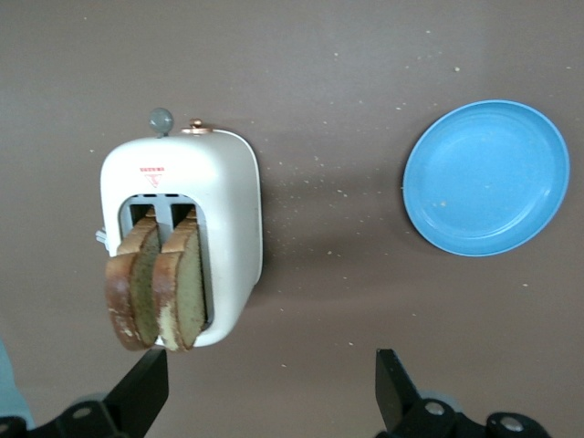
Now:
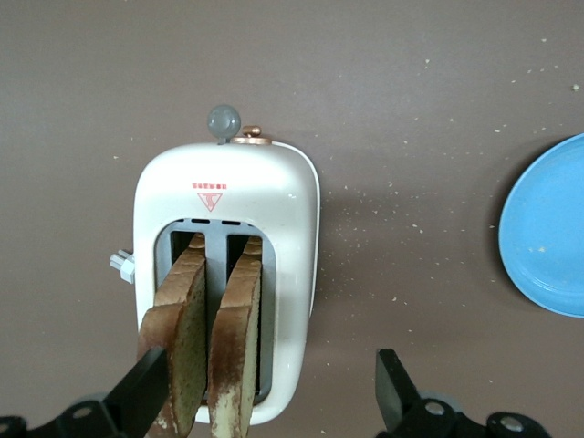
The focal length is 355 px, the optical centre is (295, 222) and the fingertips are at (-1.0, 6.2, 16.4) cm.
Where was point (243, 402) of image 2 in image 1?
[182, 316]
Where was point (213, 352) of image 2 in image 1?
[154, 280]
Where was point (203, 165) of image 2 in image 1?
[146, 154]
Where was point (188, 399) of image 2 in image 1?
[148, 321]
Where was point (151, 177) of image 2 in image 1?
[110, 166]
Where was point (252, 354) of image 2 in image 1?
[192, 288]
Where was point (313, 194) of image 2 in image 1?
[239, 170]
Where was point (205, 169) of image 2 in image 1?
[148, 157]
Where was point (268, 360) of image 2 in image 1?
[210, 295]
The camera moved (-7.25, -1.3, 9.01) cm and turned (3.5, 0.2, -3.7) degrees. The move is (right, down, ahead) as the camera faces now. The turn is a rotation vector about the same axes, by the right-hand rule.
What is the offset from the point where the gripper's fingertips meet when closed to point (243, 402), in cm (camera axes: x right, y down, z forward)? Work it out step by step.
In image 1: (182, 316)
Lens distortion: small
Corrected for the turn = (182, 316) rotated by (-3.5, -0.2, 3.7) degrees = (172, 332)
Disparity in x = 172 - 243 = -71 px
Pixels from centre = 172 - 295 = -123 px
Depth = (focal length × move right - pixels from centre × move ahead) / disparity = (355 × (-7.25) - (-123) × 9.01) / (-71) = (-2573.75 - (-1108.23)) / (-71) = -1465.52 / (-71) = 20.6 cm
Right of the camera = (x - centre x) × depth / focal length = (243 - 295) × 20.6 / 355 = -3.0 cm
Down from the camera = (y - centre y) × depth / focal length = (402 - 222) × 20.6 / 355 = 10.4 cm
From the fingertips = (right, down, depth) - fingertips = (-3.0, 10.4, 20.6) - (-1.0, 6.2, 16.4) = (-2.0, 4.2, 4.2) cm
Between the fingers? no
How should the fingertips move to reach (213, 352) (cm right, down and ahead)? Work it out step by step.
In image 1: (154, 280)
Lens distortion: small
Corrected for the turn = (154, 280) rotated by (-3.5, -0.2, 3.7) degrees = (147, 293)
Disparity in x = 147 - 213 = -66 px
Pixels from centre = 147 - 295 = -148 px
Depth = (focal length × move right - pixels from centre × move ahead) / disparity = (355 × (-7.25) - (-148) × 9.01) / (-66) = (-2573.75 - (-1333.48)) / (-66) = -1240.27 / (-66) = 18.8 cm
Right of the camera = (x - centre x) × depth / focal length = (213 - 295) × 18.8 / 355 = -4.3 cm
Down from the camera = (y - centre y) × depth / focal length = (352 - 222) × 18.8 / 355 = 6.9 cm
From the fingertips = (right, down, depth) - fingertips = (-4.3, 6.9, 18.8) - (-1.0, 6.2, 16.4) = (-3.3, 0.7, 2.4) cm
Between the fingers? no
